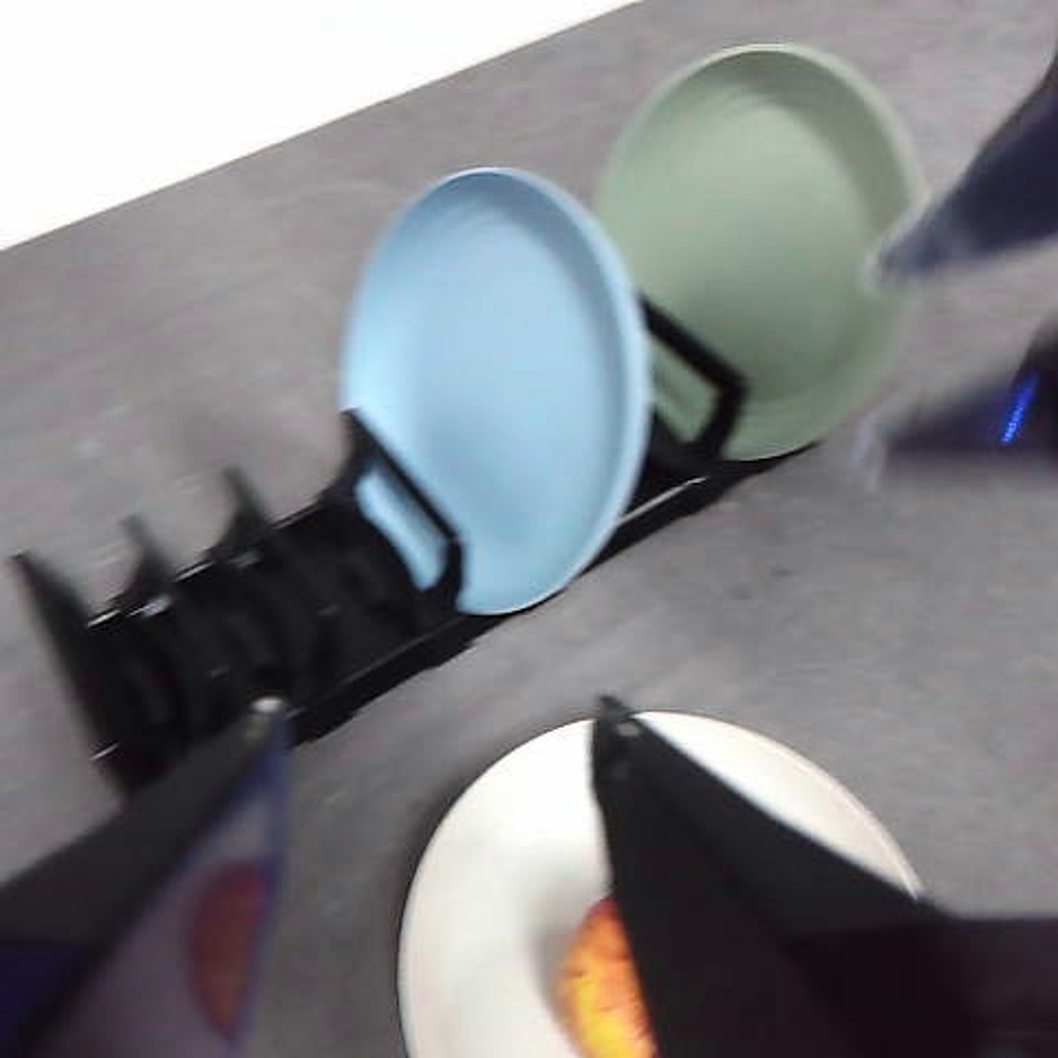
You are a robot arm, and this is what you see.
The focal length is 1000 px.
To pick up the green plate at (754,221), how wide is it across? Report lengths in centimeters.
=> 15.4 cm
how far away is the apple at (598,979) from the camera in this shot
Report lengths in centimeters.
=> 34.1 cm
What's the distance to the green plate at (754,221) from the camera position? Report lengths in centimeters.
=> 52.1 cm
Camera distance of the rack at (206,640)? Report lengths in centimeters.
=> 48.7 cm
